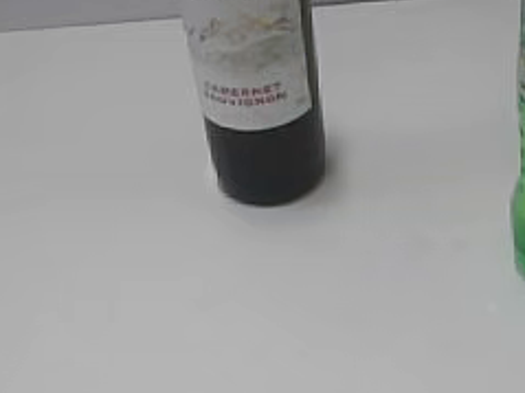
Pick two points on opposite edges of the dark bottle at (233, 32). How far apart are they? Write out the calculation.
True size ~ 5.6 cm
Edge pixels: (187, 37), (309, 25)
Size in pixels = sqrt((309 - 187)**2 + (37 - 25)**2) = 123 px
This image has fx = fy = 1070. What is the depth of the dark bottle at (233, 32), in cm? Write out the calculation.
Distance = focal length * true size / size in pixels = 1070 * 5.6 / 123 = 48.7 cm
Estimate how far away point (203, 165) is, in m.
0.58
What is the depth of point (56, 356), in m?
0.49
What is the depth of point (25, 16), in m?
0.69
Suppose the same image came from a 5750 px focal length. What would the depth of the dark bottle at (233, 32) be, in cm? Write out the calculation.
Distance = focal length * true size / size in pixels = 5750 * 5.6 / 123 = 261.8 cm
